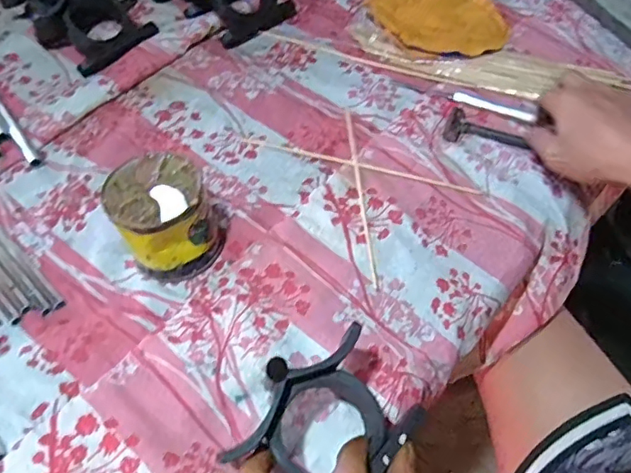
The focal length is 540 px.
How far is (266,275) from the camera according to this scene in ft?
1.440

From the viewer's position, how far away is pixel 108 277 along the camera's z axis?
45.8 cm

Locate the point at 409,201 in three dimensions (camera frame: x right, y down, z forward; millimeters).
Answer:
(85, -31, 481)

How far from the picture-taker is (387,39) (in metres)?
0.593

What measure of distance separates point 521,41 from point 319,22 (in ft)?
0.781

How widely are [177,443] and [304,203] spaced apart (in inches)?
8.80

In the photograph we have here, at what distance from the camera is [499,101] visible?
54.4 centimetres

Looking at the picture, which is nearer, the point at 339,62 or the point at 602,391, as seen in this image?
the point at 602,391

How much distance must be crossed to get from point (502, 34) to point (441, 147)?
0.658 feet

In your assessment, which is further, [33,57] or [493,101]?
[33,57]

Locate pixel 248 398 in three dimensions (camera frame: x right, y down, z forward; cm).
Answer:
(-4.6, 11.3, 38.5)

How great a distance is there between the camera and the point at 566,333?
0.514m

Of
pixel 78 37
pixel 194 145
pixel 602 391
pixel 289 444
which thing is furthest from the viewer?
pixel 78 37

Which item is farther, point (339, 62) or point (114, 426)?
point (339, 62)

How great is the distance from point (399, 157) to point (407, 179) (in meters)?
0.025

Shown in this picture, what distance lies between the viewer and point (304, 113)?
0.558 m

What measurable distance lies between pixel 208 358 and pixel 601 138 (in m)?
0.338

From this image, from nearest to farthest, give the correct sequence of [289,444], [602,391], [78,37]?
[289,444]
[602,391]
[78,37]

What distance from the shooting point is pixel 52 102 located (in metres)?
0.576

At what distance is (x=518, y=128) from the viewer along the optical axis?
52.0cm

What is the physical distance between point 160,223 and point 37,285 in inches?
5.31

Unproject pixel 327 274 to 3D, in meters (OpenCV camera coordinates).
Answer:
(0.011, 0.030, 0.440)

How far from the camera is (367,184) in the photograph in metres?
0.492
